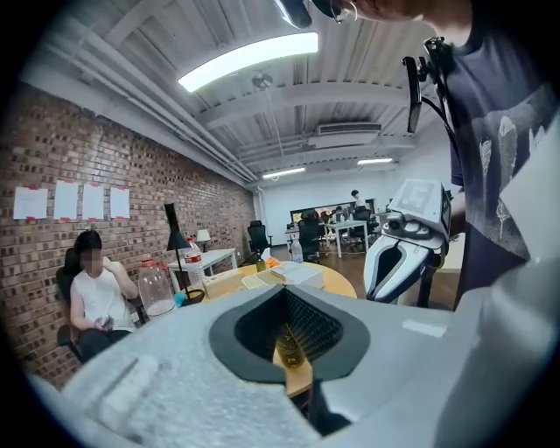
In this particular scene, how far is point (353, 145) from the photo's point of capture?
9.284 feet

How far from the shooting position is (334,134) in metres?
2.279

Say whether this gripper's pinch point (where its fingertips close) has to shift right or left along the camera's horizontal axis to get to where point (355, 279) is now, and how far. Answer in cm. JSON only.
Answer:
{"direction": "right", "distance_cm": 115.5}

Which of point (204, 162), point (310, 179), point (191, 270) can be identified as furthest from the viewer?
point (310, 179)

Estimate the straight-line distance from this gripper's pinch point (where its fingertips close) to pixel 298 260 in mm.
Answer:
694

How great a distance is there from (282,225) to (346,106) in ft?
13.173

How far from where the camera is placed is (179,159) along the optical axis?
1.639 metres

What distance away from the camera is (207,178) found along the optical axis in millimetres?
2390

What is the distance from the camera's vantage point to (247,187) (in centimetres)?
435.6

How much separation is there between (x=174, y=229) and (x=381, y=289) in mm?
748

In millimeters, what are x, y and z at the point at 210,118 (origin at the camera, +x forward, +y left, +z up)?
(1531, 1060, 1530)

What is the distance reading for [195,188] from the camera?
1.998 m

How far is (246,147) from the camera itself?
2767mm

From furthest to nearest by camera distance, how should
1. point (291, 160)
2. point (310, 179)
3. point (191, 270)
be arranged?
1. point (310, 179)
2. point (291, 160)
3. point (191, 270)

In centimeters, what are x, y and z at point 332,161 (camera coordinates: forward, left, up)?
(421.5, -178.8, 208.6)

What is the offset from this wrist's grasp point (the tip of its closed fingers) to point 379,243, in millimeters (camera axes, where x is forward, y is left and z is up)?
(82, -157, 15)

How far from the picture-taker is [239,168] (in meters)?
3.103

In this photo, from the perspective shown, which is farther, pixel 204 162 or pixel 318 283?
pixel 204 162

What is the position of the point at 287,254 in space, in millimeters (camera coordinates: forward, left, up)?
(3740, -166, -960)

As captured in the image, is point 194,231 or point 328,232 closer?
point 194,231

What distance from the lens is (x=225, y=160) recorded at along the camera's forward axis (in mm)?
2495

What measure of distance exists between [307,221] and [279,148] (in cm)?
175.6

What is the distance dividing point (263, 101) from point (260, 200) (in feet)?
11.607

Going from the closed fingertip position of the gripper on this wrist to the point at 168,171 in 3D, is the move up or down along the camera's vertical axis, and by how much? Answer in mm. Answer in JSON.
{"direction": "up", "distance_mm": 745}

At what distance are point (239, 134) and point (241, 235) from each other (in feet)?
8.324

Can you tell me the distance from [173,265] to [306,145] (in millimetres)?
3349

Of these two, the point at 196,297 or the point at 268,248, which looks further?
the point at 268,248
